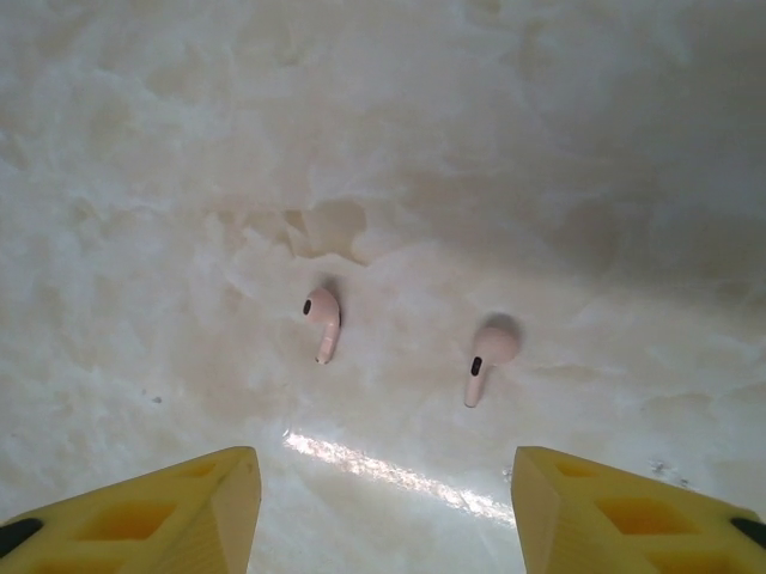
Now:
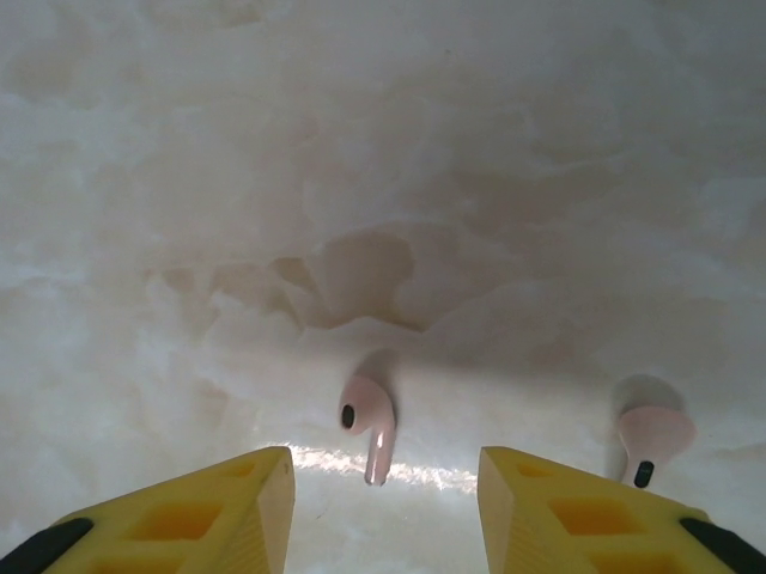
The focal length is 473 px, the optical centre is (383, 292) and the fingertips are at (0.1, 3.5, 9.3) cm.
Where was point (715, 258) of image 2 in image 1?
[544, 241]
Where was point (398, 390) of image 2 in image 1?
[345, 303]
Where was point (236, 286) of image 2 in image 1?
[259, 225]
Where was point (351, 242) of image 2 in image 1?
[331, 204]
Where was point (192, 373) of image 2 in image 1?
[223, 278]
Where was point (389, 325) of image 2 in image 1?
[346, 260]
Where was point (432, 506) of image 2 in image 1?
[356, 383]
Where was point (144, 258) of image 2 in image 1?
[207, 201]
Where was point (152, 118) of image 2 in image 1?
[228, 115]
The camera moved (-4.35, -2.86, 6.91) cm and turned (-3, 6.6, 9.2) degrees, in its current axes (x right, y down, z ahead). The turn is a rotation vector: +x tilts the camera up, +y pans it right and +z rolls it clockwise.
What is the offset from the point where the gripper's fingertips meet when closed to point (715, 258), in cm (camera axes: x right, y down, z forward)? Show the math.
Same point in image 1: (544, 241)
Lens distortion: small
Without the rotation = (544, 241) rotated by (3, -6.6, -9.2) degrees = (475, 198)
Parallax in x = 475 - 715 = -240 px
Pixels from centre = 475 - 383 = 92 px
Depth = (focal length * move right - pixels from centre * move ahead) / parallax = (473 * (-4.35) - 92 * 6.91) / (-240) = (-2057.55 - 635.72) / (-240) = -2693.27 / (-240) = 11.2 cm
Right of the camera = (x - centre x) * depth / focal length = (715 - 383) * 11.2 / 473 = 7.9 cm
Down from the camera = (y - centre y) * depth / focal length = (258 - 292) * 11.2 / 473 = -0.8 cm
From the fingertips = (right, down, depth) - fingertips = (7.9, -0.8, 11.2) - (0.1, 3.5, 9.3) = (7.8, -4.3, 1.9) cm
Is that point where the fingertips would close? no
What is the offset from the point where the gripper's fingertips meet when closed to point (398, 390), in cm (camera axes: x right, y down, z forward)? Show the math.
Same point in image 1: (345, 303)
Lens distortion: small
Without the rotation = (345, 303) rotated by (3, -6.6, -9.2) degrees = (290, 289)
Parallax in x = 290 - 398 = -108 px
Pixels from centre = 290 - 383 = -93 px
Depth = (focal length * move right - pixels from centre * move ahead) / parallax = (473 * (-4.35) - (-93) * 6.91) / (-108) = (-2057.55 - (-642.63)) / (-108) = -1414.92 / (-108) = 13.1 cm
Right of the camera = (x - centre x) * depth / focal length = (398 - 383) * 13.1 / 473 = 0.4 cm
Down from the camera = (y - centre y) * depth / focal length = (390 - 292) * 13.1 / 473 = 2.7 cm
From the fingertips = (right, down, depth) - fingertips = (0.4, 2.7, 13.1) - (0.1, 3.5, 9.3) = (0.3, -0.8, 3.8) cm
Is that point where the fingertips would close? no
